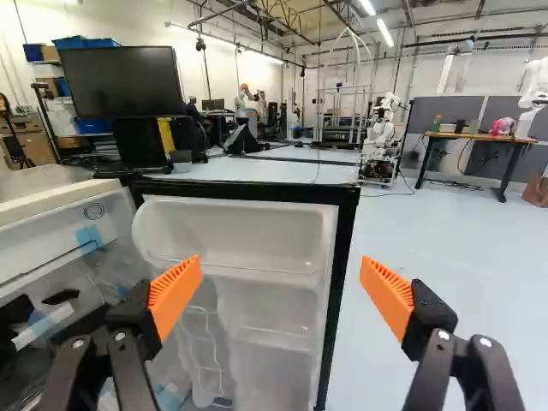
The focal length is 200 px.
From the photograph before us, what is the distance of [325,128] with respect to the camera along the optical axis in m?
6.198

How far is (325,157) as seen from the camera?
5.057m

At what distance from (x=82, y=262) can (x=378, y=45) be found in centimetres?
859.9

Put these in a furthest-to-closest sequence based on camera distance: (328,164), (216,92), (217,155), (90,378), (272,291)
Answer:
(216,92), (217,155), (328,164), (272,291), (90,378)

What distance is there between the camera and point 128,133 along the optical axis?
330.6 centimetres

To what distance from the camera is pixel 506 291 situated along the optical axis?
1.146m

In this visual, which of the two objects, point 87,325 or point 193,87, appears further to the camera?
point 193,87

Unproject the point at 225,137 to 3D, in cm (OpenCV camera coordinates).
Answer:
(-184.0, -253.4, 656.4)

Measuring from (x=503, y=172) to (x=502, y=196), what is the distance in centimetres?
49.4

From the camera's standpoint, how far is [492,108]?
2489 mm

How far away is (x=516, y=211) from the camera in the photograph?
2.130 meters

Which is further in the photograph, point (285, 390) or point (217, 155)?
point (217, 155)

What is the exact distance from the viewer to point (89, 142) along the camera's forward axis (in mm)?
3664

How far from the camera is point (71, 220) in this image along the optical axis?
1.397 feet

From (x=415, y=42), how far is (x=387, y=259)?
7.776m

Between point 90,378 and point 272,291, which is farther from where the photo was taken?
point 272,291

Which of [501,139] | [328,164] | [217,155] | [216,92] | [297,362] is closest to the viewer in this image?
[297,362]

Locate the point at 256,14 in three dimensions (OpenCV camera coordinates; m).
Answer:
(-0.839, -6.445, 6.360)

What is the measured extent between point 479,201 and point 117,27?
22.967 feet

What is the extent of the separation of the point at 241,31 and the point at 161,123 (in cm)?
492.1

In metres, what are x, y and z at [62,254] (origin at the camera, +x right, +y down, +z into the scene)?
(-0.473, 0.083, 0.428)

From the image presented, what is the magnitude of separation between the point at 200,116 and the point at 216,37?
2106 millimetres

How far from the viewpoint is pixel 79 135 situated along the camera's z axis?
3392 mm
